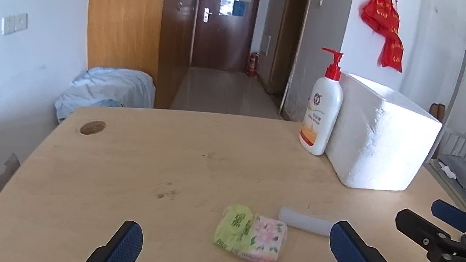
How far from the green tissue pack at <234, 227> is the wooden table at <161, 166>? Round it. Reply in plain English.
Close to 15 cm.

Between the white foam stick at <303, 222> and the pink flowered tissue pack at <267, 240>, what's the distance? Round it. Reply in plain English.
Approximately 6 cm.

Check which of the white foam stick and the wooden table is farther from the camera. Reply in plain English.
Looks like the wooden table.

